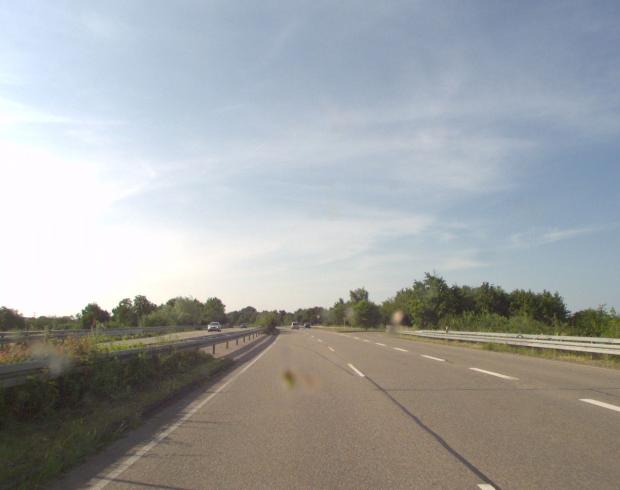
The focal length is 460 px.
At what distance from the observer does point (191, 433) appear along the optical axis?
608 cm

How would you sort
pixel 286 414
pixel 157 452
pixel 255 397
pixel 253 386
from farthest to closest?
1. pixel 253 386
2. pixel 255 397
3. pixel 286 414
4. pixel 157 452

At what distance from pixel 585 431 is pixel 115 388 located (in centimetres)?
764

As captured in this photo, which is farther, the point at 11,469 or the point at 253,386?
the point at 253,386

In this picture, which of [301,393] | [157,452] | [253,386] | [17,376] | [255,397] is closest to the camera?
[157,452]

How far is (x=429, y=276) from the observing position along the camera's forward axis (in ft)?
216

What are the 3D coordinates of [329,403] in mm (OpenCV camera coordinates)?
(365, 2911, 8298)

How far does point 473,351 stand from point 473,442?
739 inches

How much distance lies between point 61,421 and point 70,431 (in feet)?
3.28

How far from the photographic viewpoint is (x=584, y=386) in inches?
402

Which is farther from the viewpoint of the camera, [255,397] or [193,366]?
[193,366]

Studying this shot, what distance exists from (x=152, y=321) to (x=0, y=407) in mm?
74995

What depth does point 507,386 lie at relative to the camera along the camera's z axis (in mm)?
10356

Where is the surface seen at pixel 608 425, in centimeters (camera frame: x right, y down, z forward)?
(427, 255, 637)

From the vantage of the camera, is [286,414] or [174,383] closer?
[286,414]

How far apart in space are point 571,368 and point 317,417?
10430 millimetres

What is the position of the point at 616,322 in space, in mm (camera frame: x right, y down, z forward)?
(13445, 3405, 20270)

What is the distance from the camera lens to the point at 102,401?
293 inches

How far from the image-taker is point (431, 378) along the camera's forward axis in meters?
11.7

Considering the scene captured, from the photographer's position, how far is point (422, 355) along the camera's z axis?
1969 cm

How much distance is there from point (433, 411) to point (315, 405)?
2.12 m

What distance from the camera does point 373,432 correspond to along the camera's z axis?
6.05 m

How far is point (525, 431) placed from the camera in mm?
6079
